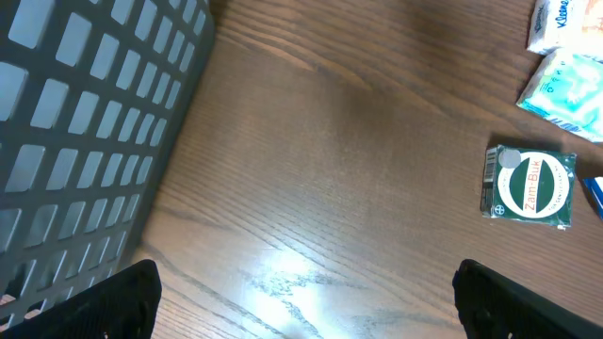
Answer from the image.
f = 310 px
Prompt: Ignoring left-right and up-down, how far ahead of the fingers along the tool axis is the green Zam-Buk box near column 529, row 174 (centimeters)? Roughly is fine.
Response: 16cm.

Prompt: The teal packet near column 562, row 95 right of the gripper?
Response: Yes.

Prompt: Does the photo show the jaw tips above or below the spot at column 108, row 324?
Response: Above.

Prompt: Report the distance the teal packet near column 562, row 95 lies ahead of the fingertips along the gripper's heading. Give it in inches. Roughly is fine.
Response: 7in.

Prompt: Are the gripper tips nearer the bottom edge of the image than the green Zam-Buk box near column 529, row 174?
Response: Yes.

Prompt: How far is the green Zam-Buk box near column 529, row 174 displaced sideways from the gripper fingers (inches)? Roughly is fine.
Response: Right by 8in.

